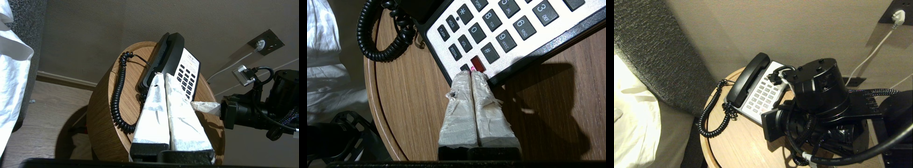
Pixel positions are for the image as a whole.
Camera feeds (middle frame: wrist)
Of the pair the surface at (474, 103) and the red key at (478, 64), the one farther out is the red key at (478, 64).
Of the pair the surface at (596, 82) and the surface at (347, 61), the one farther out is the surface at (347, 61).
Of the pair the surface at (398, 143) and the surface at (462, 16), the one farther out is the surface at (398, 143).
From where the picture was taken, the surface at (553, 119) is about 0.139 m away.
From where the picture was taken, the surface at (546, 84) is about 0.139 m away.
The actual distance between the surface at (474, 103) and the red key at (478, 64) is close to 0.045 m.
